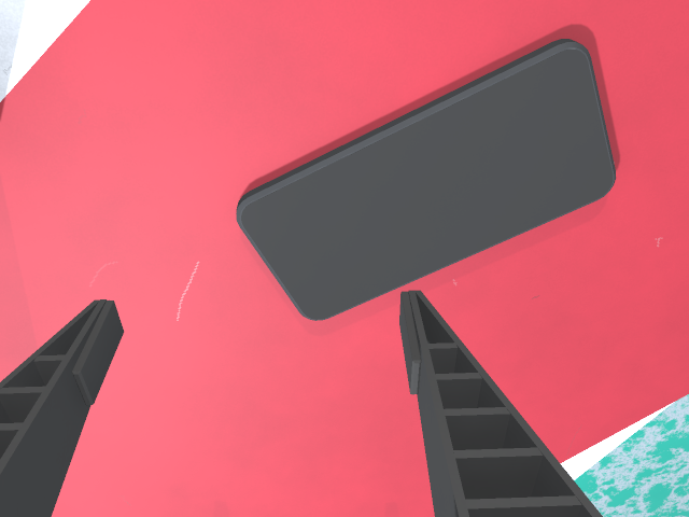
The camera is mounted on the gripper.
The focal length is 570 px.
Q: Let me know the depth of the phone near (436, 183). Say it as you would aloud.
A: two hundred twenty-four millimetres
Q: In this picture, how far from the camera is the spot at (534, 253)? Say it as you would aloud.
A: two hundred fifty-eight millimetres
Q: In terms of distance to the camera, which is greater: the spot at (566, 358) or the spot at (212, 285)?
A: the spot at (566, 358)
Q: how far is the spot at (617, 323) from the phone near (436, 183) in real life
Say it as you would aloud.
A: one hundred thirty-five millimetres
